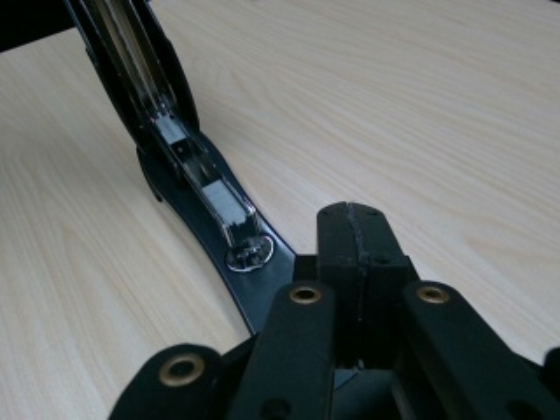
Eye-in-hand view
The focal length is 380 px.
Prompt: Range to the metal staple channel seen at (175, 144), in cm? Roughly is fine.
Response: ~24cm.

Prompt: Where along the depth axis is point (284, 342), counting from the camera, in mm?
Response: ~61mm.

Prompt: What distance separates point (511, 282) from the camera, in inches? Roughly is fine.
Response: ~8in.

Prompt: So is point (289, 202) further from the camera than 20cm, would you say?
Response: Yes.

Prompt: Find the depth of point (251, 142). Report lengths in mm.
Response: ~297mm.

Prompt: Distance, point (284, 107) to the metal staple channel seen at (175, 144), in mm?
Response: ~117mm.

